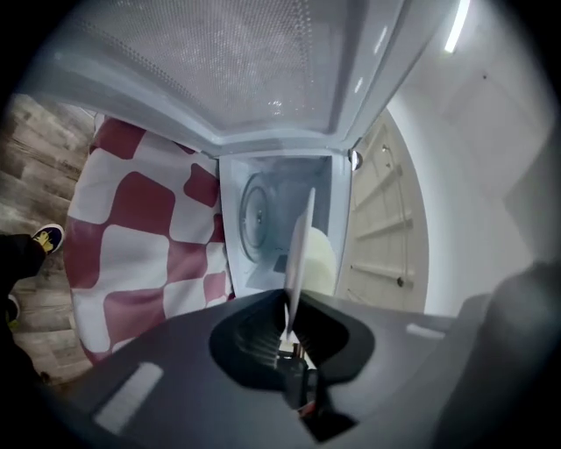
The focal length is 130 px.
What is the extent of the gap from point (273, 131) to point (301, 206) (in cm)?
35.1

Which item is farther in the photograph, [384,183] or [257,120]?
[384,183]

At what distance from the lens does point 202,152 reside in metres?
0.20

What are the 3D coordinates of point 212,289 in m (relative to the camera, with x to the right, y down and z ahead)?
(-0.150, 0.142, 0.249)

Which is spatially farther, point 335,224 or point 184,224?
point 335,224

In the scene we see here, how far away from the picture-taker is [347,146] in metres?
0.17

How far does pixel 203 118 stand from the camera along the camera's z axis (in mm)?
116

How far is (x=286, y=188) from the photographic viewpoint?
487 mm

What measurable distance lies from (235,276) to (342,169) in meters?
0.32

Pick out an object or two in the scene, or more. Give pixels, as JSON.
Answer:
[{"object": "glass turntable", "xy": [254, 216]}]

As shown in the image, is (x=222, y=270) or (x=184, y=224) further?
(x=222, y=270)

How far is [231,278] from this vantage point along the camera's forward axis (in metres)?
0.32

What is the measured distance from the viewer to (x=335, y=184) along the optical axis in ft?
0.69

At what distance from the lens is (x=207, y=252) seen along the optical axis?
0.24 metres

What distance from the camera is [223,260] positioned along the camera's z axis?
0.29 m

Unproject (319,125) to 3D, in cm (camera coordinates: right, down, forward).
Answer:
(4.5, -12.1, 13.7)

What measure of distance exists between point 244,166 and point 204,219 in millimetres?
142

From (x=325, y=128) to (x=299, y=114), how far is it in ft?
0.13
